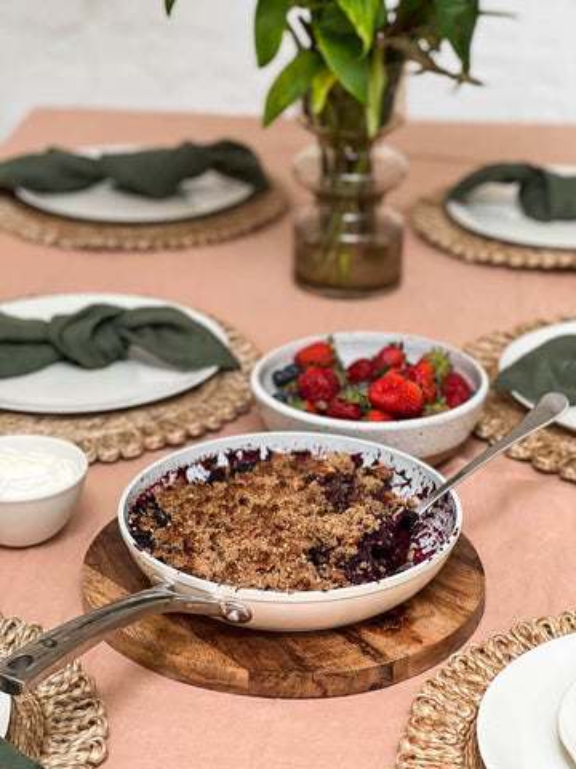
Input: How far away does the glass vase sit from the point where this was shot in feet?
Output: Maybe 6.0 ft.
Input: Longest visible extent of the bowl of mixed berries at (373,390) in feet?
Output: around 0.6 ft
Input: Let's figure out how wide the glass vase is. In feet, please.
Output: Around 0.3 ft across.
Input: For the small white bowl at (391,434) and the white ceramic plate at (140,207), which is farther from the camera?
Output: The white ceramic plate.
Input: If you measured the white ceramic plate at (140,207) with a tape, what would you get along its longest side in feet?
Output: Roughly 0.8 ft at its longest.
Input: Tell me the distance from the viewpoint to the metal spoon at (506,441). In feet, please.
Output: The metal spoon at (506,441) sits about 4.8 ft away.
